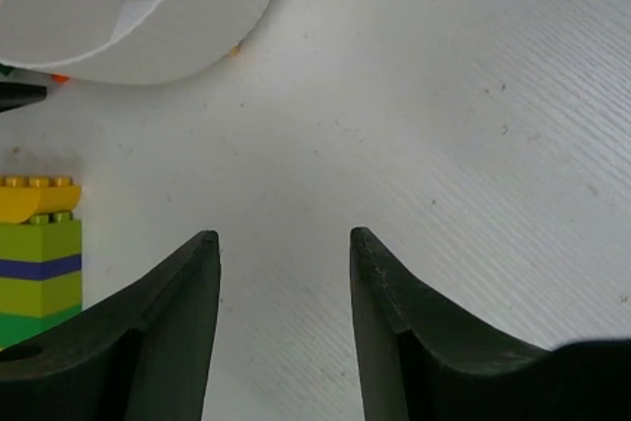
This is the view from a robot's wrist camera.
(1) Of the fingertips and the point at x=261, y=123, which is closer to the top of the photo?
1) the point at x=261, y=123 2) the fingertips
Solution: 1)
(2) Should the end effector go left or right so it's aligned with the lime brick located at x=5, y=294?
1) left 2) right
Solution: 1)
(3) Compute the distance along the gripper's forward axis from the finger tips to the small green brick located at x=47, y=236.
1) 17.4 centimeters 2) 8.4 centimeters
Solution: 2)
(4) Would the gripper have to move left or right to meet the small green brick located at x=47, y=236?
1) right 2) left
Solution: 2)
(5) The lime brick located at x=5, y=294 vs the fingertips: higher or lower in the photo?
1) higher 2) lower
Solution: 2)
